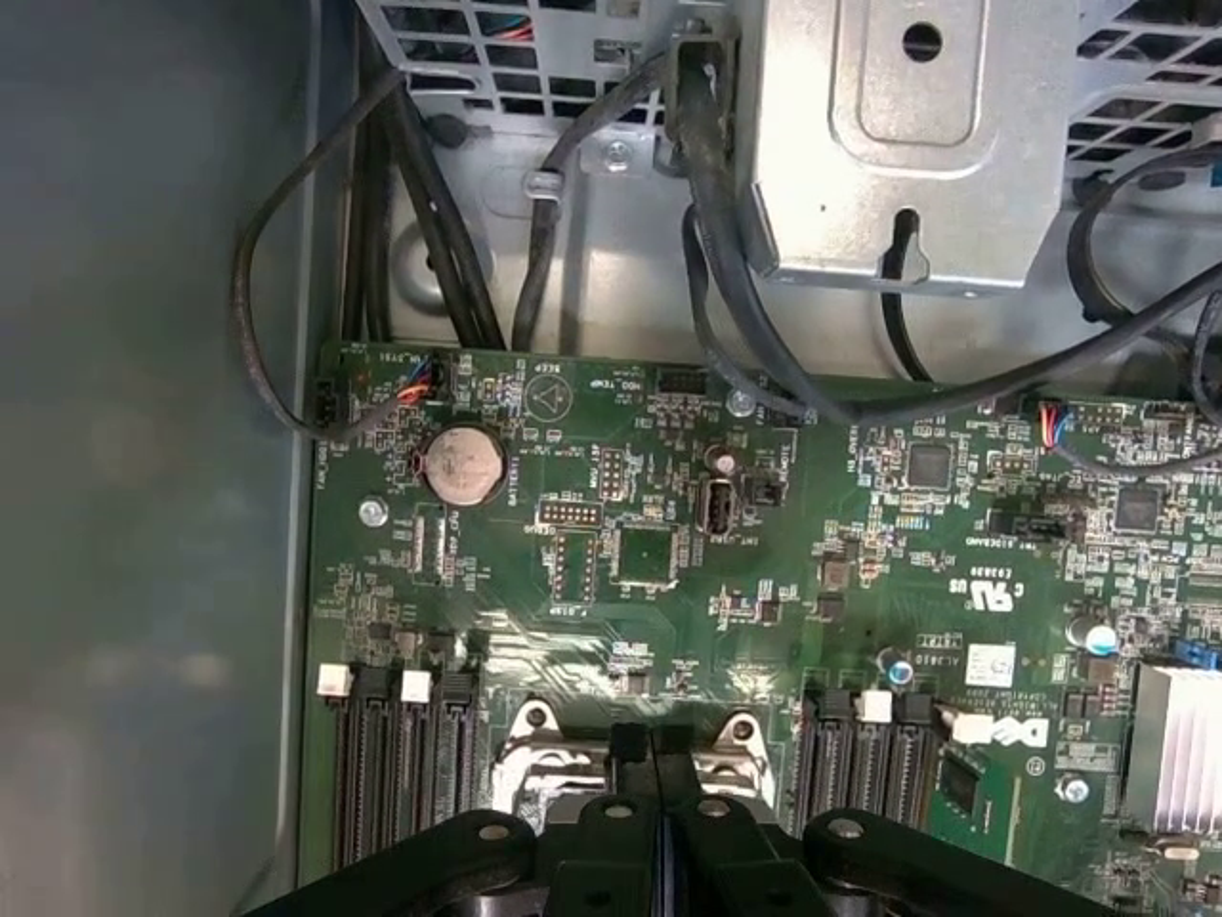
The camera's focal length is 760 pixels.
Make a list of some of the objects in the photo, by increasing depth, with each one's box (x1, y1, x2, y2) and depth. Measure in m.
- black cable: [678, 65, 1222, 426], 0.129 m
- black cable: [682, 206, 811, 420], 0.143 m
- black cable: [512, 53, 666, 352], 0.165 m
- black cable: [1067, 143, 1222, 369], 0.187 m
- black cable: [1190, 292, 1222, 428], 0.191 m
- silver cylindrical capacitor: [876, 648, 915, 688], 0.196 m
- silver heat sink: [1125, 665, 1222, 833], 0.197 m
- black memory slot: [884, 726, 936, 827], 0.201 m
- black memory slot: [447, 705, 477, 818], 0.201 m
- square black chip: [907, 443, 953, 489], 0.201 m
- black memory slot: [332, 701, 355, 869], 0.202 m
- black memory slot: [850, 722, 892, 814], 0.202 m
- green circuit board: [300, 344, 1222, 913], 0.202 m
- square black chip: [1113, 485, 1161, 533], 0.203 m
- black cable: [340, 122, 370, 340], 0.208 m
- black cable: [363, 130, 391, 342], 0.209 m

